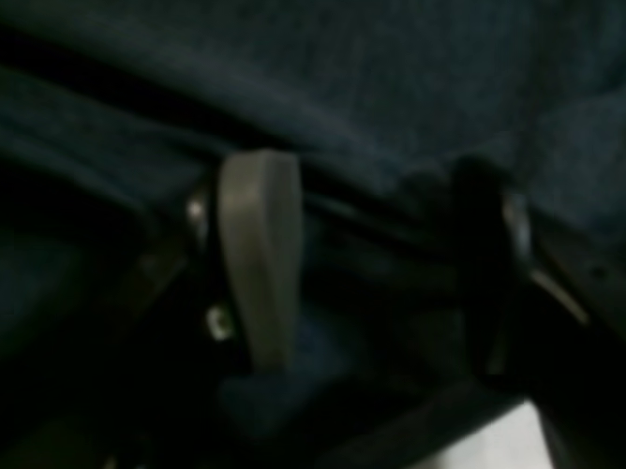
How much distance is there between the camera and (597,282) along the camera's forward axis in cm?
6.8

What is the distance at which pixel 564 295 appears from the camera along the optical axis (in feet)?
0.228

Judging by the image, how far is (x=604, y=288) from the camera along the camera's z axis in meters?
0.067

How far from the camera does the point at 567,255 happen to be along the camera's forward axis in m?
0.074

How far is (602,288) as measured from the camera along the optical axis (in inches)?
2.63

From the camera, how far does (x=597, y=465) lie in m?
0.066
